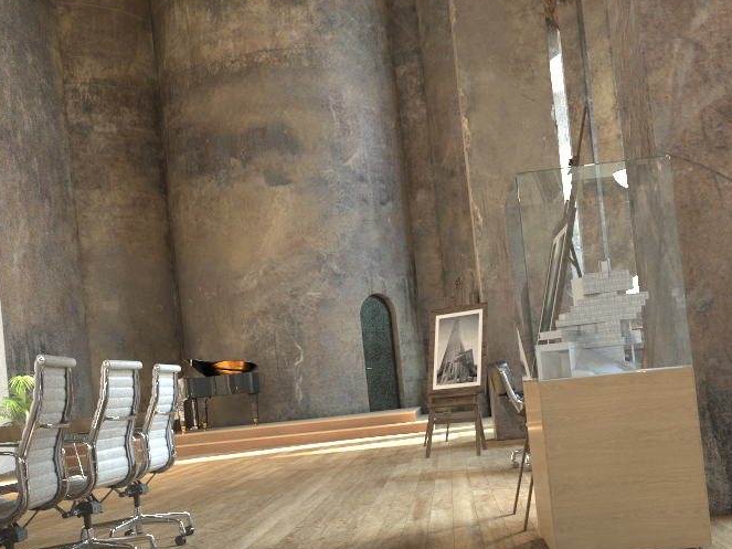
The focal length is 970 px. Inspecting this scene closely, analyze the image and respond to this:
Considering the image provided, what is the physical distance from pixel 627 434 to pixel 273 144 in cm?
1562

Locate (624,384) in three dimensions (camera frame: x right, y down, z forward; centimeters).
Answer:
(100, 43, 372)

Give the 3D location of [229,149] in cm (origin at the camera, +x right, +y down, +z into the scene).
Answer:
(-263, -237, 1894)

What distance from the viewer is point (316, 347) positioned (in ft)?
60.1

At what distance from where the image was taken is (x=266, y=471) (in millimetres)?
10339

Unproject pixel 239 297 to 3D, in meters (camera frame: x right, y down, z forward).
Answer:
(-2.43, 0.45, 18.63)

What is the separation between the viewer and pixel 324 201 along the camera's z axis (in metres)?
18.7

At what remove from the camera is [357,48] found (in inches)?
772

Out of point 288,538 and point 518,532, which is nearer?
point 518,532

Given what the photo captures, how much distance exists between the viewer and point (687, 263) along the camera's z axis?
4.66 metres

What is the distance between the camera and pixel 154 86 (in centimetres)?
2090

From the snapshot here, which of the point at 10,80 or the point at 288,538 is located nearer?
the point at 288,538

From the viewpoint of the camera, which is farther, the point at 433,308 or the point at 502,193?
the point at 433,308

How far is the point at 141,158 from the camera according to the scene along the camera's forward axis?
66.4ft

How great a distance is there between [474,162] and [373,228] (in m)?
7.42

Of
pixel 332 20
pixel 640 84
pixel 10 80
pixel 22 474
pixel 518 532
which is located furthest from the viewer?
pixel 332 20

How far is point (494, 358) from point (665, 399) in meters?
7.89

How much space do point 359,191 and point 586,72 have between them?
275 inches

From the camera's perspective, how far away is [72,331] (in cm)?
1812

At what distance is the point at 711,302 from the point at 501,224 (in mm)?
7140

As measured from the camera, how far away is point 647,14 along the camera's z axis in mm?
4807

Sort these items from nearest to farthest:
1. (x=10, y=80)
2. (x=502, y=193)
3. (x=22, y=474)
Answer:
1. (x=22, y=474)
2. (x=502, y=193)
3. (x=10, y=80)

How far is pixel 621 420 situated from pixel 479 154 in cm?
839
